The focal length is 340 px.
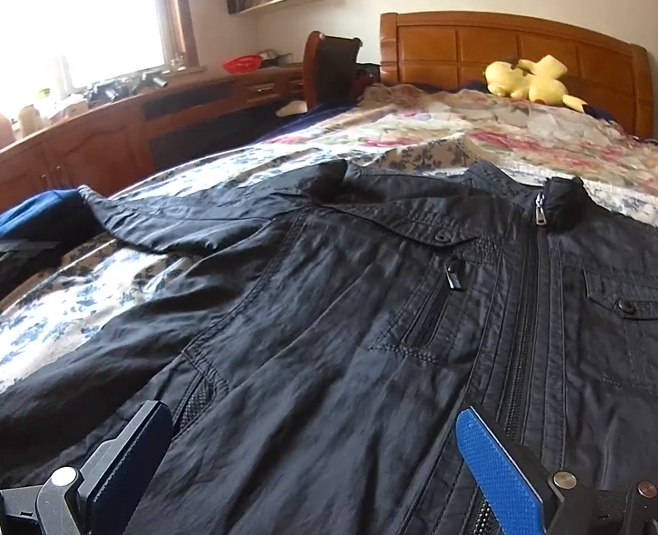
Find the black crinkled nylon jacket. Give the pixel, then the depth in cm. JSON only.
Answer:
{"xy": [378, 327], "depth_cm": 20.0}

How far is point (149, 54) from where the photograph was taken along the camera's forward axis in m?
1.406

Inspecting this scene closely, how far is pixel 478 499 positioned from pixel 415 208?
0.918 feet

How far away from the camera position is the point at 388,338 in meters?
0.189

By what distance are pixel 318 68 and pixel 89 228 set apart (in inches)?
40.96

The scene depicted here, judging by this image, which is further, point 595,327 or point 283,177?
point 283,177

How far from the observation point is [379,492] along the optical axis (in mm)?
106

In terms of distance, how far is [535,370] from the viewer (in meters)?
0.159

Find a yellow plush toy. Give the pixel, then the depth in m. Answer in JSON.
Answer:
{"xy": [530, 78], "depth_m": 1.164}

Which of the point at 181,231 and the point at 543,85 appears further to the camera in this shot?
the point at 543,85

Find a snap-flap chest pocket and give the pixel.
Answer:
(635, 304)

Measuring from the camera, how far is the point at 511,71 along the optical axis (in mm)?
1182

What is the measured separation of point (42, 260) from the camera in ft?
1.152

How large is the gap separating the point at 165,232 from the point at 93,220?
0.617 feet

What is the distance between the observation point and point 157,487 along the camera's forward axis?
10.7 centimetres

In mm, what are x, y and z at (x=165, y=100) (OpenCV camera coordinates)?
(-606, -658, 1095)

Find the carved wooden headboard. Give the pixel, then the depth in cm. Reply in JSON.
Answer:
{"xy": [507, 46], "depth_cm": 125.1}

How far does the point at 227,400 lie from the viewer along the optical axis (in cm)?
15.5

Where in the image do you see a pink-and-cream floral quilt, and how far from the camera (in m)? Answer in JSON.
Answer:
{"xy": [490, 131], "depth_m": 0.886}

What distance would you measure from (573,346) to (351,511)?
16.7cm

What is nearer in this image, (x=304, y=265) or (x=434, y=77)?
(x=304, y=265)

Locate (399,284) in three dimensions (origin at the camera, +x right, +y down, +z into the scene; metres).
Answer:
(0.050, 0.012, 0.239)
